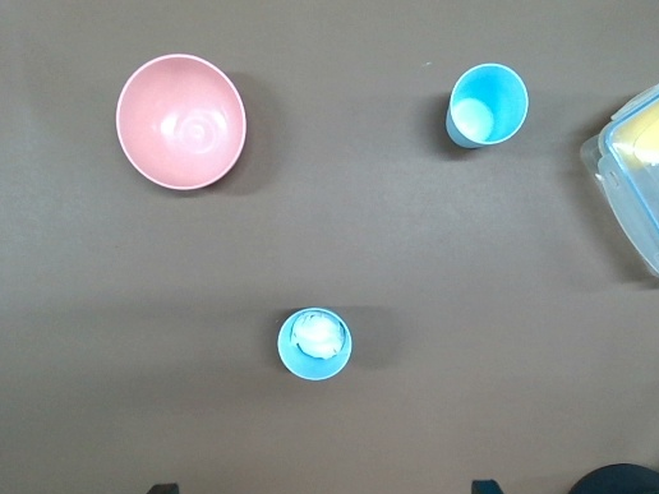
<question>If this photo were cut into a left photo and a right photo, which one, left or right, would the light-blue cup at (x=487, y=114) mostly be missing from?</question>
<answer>Left.</answer>
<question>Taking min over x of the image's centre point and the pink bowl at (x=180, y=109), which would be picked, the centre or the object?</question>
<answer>The object.</answer>
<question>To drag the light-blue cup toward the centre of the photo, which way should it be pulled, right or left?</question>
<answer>Left.</answer>
